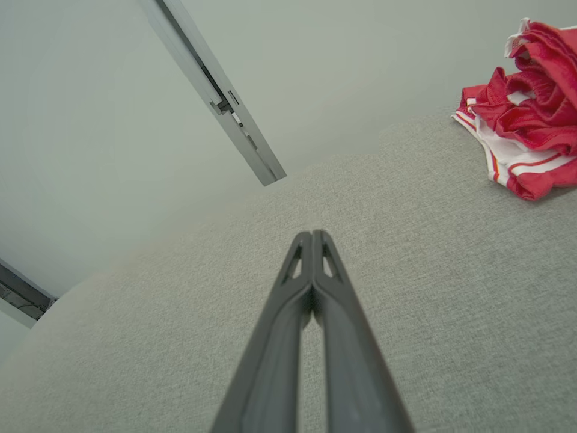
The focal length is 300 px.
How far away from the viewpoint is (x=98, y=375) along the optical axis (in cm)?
33.3

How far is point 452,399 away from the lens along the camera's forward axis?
161 mm

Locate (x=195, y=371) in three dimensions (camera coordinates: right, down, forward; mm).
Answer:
(-82, 137, 265)

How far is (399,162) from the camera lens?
0.35 metres

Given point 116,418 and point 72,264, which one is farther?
point 72,264

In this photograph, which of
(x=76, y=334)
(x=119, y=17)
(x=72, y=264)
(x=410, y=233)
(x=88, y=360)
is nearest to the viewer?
(x=410, y=233)

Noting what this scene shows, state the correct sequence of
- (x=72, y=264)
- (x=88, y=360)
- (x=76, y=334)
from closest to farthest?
(x=88, y=360) → (x=76, y=334) → (x=72, y=264)

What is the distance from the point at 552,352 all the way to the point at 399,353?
3.26 inches

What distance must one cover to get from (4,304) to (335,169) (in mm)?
1078

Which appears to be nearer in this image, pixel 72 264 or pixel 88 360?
pixel 88 360

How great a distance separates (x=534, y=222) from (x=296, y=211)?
0.794ft

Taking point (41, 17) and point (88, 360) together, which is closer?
point (88, 360)

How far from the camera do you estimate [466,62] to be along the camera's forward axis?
2.140 ft

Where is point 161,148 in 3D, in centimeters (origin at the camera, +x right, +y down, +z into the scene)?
(-33.6, -18.2, 80.0)

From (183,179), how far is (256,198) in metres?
0.45

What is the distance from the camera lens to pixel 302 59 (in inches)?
26.16

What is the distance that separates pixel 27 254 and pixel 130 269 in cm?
81.6

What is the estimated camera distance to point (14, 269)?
106.3 centimetres

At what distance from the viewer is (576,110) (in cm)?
20.2

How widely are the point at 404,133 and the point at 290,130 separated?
15.73 inches

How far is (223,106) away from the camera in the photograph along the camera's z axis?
0.74 metres

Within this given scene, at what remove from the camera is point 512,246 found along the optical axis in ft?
0.66

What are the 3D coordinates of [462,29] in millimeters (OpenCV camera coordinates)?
(378, -408, 616)
